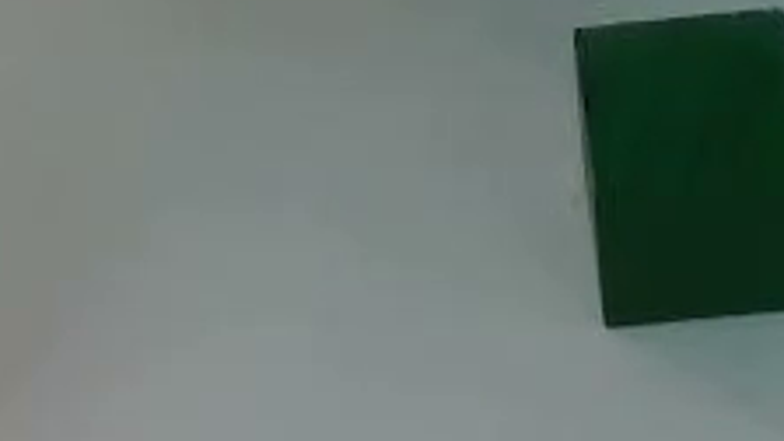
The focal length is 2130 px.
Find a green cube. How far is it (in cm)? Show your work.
Location: (694, 103)
Edges: (688, 17), (716, 313)
Size in the image = √((716 - 688)² + (313 - 17)²) = 297 px
Physical size ≈ 6.7 cm
Distance = focal length × physical size / size in the image = 2130 × 6.7 / 297 = 48.1 cm
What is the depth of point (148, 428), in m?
0.477
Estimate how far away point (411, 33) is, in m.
0.552
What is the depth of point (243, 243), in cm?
51.0
